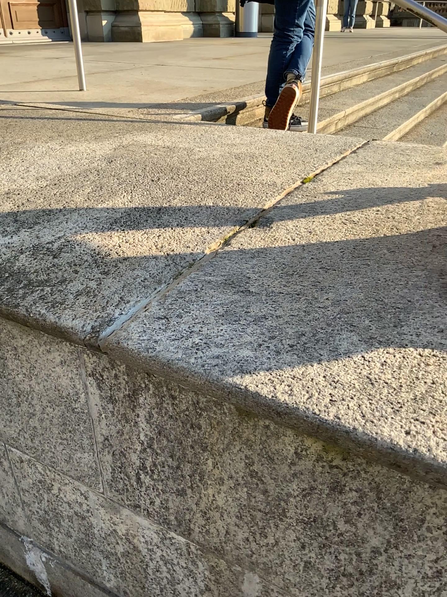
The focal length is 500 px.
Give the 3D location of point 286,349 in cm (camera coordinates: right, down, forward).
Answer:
(8, 8, 65)

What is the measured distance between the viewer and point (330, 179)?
1.27 meters

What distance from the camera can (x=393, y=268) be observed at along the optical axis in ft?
2.75

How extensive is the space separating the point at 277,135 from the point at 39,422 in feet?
4.10

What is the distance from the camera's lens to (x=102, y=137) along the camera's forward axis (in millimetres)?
1713

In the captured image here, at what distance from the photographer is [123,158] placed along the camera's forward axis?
4.76ft

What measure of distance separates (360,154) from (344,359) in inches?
42.0

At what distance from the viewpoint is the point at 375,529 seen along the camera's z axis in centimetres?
75

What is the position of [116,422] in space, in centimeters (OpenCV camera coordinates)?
(-21, 25, 97)

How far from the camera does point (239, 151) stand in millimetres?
1546

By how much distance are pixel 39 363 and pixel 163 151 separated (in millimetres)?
798

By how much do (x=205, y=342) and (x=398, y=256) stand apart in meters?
0.42

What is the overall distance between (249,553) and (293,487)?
0.24 m

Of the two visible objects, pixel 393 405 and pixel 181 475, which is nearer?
pixel 393 405

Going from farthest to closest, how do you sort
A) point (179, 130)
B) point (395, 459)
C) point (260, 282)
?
point (179, 130) > point (260, 282) > point (395, 459)

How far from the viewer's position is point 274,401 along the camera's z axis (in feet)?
1.87

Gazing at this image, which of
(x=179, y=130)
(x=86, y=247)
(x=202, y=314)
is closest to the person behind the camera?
(x=202, y=314)

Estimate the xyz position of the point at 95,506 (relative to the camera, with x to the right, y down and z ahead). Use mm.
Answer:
(-302, 507, 1175)

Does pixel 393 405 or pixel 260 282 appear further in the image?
pixel 260 282

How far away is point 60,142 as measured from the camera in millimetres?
1646

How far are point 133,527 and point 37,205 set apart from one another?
2.50 ft

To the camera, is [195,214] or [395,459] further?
[195,214]

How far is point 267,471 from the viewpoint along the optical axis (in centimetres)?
81
